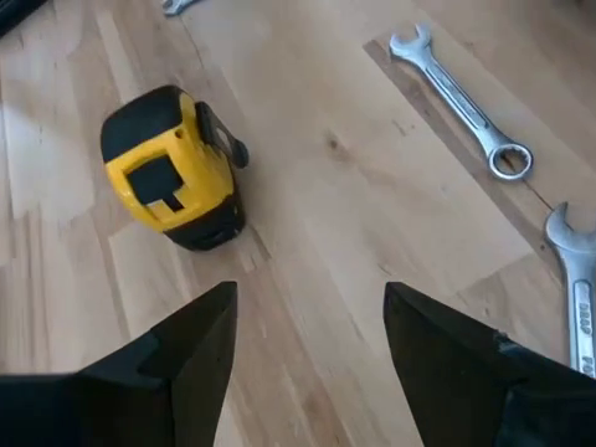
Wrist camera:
the spot at (251,417) distance to camera: 20.7 cm
camera distance difference the spot at (325,132) vs the spot at (435,322): 17.4 cm
the spot at (3,270) depth value: 31.2 cm
